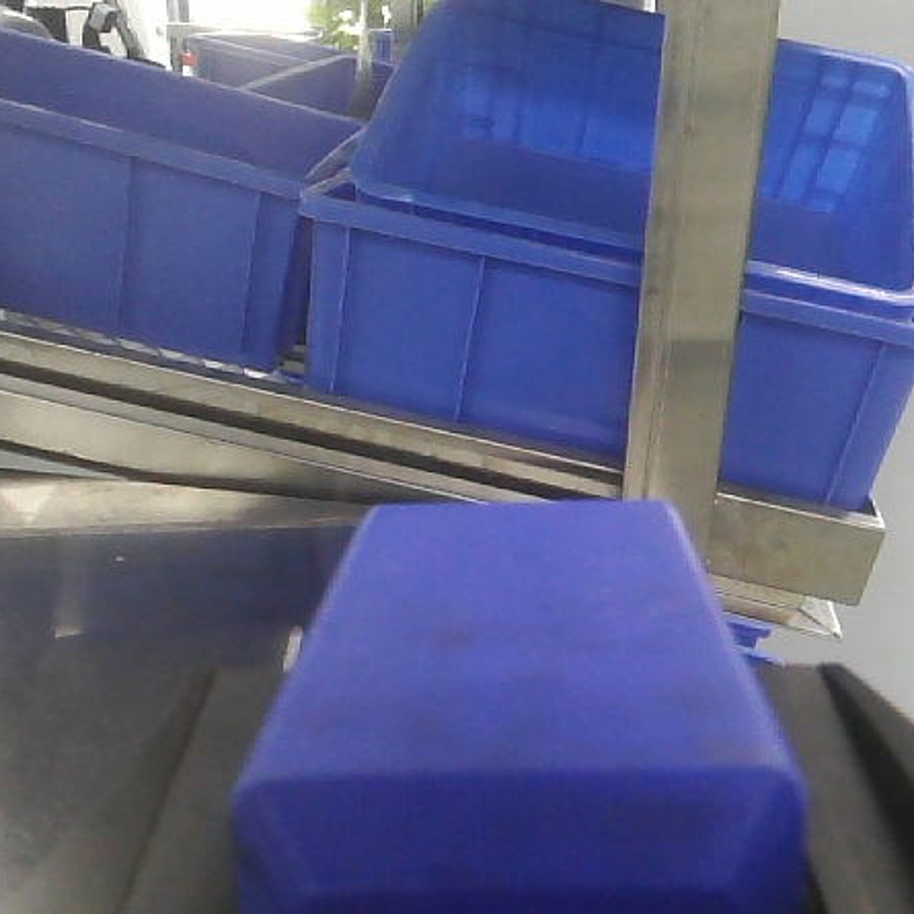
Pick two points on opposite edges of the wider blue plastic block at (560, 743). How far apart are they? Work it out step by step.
Real span ≈ 4.0 cm
Opposite edges: (257, 743), (785, 743)
Span in pixels = 785 - 257 = 528 px
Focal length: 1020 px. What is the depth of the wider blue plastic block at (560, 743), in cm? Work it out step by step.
Depth = focal length × real span / span in pixels = 1020 × 4.0 / 528 = 7.7 cm
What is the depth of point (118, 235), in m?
0.798
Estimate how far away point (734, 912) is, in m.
0.072
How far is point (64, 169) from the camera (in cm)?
78.0
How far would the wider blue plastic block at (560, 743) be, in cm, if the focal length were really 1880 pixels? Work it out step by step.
Depth = focal length × real span / span in pixels = 1880 × 4.0 / 528 = 14.2 cm
